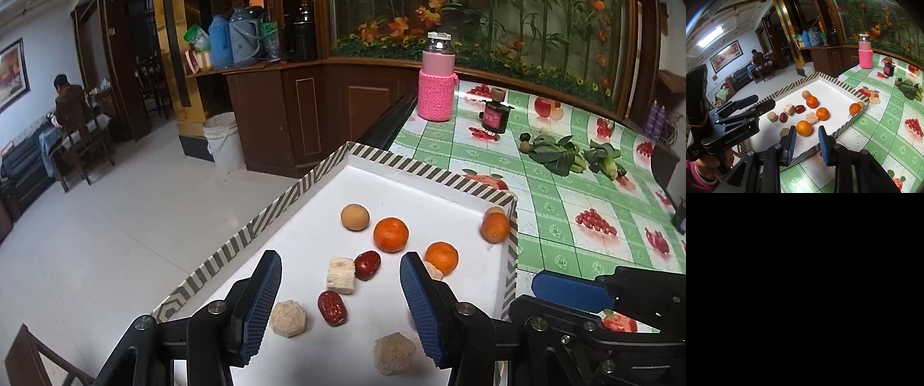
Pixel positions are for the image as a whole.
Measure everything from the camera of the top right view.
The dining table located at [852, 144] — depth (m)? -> Approx. 0.160 meters.
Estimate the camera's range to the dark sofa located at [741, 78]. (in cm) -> Approx. 343.8 centimeters.
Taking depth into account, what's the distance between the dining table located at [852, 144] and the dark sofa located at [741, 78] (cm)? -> Approx. 474.5 centimeters.
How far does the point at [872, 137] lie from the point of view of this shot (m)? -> Approx. 0.154 meters.
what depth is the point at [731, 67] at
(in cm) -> Approx. 321.6 centimeters.
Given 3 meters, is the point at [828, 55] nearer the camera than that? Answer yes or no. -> Yes.
